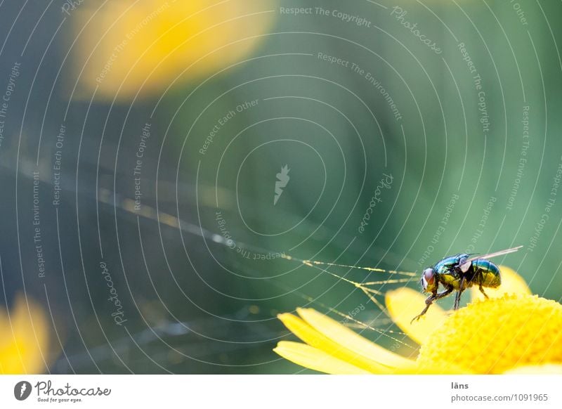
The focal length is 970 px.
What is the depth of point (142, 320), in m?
0.084
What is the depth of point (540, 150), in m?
0.086
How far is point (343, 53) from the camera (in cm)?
8.5
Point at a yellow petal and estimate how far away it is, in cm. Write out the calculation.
Pixel: (353, 339)
Opposite edges: (296, 310), (413, 366)
Size in pixels = √((413 − 296)² + (366 − 310)²) = 130 px
Physical size ≈ 1.1 cm
Distance = focal length × physical size ÷ size in pixels = 970 × 1.1 ÷ 130 = 8.2 cm
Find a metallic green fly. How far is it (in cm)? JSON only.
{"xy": [461, 275], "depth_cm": 7.8}
